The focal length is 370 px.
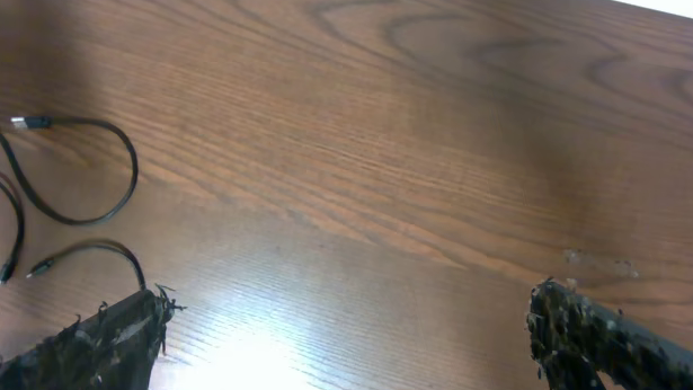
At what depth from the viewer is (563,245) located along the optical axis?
40.6 centimetres

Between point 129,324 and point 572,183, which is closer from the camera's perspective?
point 129,324

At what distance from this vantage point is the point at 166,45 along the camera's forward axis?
428mm

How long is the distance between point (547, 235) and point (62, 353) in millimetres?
438

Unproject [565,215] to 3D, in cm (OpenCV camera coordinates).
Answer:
(24.2, 2.3, 40.9)

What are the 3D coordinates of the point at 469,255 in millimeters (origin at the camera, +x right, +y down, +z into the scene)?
(135, 66, 405)

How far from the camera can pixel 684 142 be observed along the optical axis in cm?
41.6

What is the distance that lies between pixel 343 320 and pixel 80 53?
0.441 metres

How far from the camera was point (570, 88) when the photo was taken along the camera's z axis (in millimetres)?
422

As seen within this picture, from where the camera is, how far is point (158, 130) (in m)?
0.418

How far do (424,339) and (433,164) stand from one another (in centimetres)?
19.2

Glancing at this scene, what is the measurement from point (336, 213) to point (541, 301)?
32.4 cm

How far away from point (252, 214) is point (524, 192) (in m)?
0.305

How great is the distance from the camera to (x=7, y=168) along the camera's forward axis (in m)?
0.414

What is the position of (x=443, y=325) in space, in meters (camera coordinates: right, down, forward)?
(0.105, 0.141, 0.398)

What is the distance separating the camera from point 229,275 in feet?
1.323

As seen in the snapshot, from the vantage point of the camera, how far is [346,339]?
397mm

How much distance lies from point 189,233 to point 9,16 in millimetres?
351

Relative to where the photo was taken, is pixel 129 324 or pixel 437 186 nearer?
pixel 129 324

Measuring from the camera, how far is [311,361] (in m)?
0.395

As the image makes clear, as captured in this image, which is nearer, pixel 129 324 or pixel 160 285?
pixel 129 324
